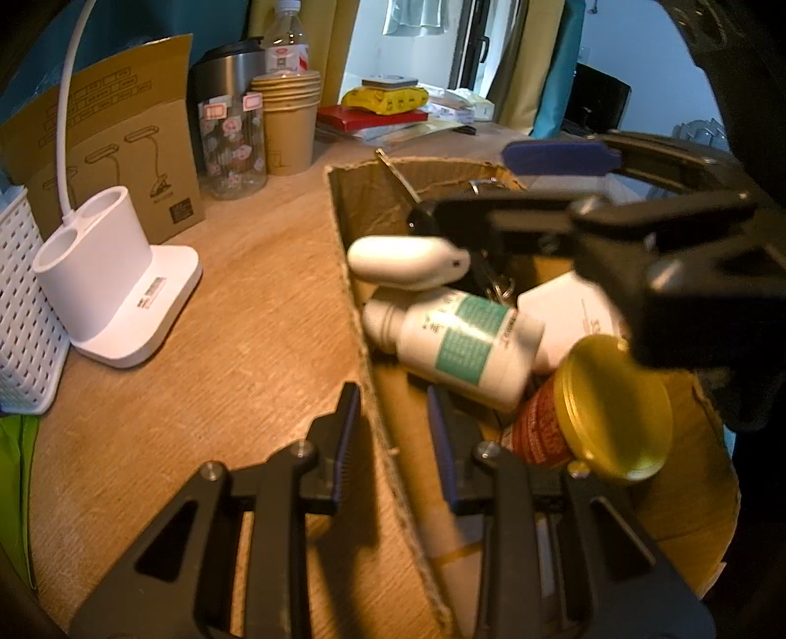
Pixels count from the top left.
floral bottle position in the image = (233,143)
the gold-lidded jar observed depth = 2.9 in
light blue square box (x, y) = not visible
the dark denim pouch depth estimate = no dark denim pouch in this image
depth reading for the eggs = not in the image
